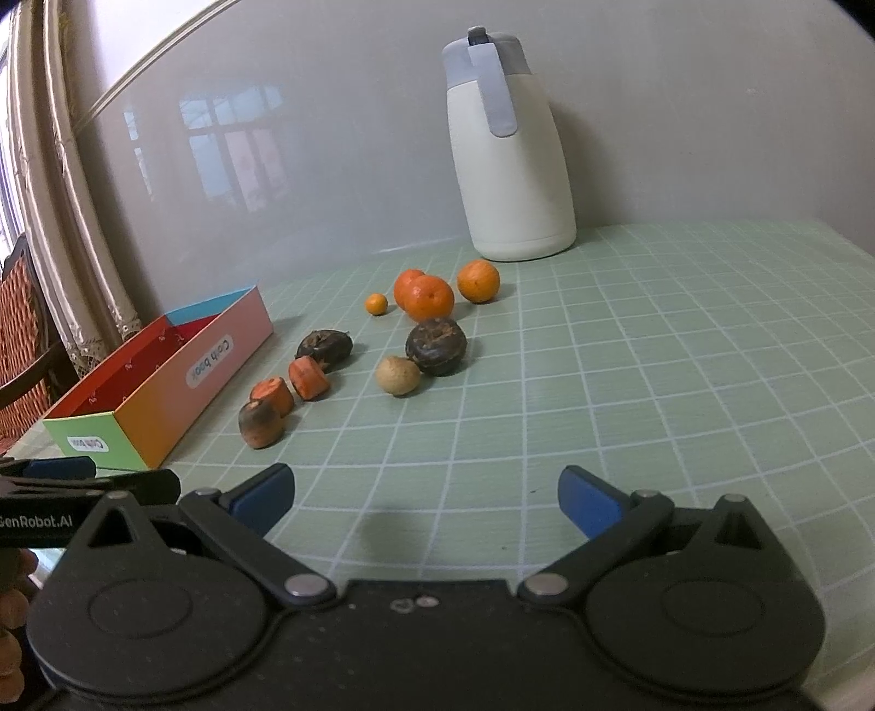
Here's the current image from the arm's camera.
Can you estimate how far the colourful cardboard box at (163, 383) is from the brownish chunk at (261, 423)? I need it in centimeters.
10.9 cm

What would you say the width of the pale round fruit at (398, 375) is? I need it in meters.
0.029 m

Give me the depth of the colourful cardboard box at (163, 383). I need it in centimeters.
27.3 cm

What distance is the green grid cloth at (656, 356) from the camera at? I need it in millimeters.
225 mm

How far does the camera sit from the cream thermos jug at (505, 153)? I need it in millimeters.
365 mm

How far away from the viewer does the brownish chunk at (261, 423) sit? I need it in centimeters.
24.2 cm

